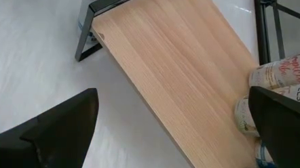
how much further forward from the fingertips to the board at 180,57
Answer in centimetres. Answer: 19.0 centimeters.
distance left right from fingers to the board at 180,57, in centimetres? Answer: Right by 2.8 centimeters.
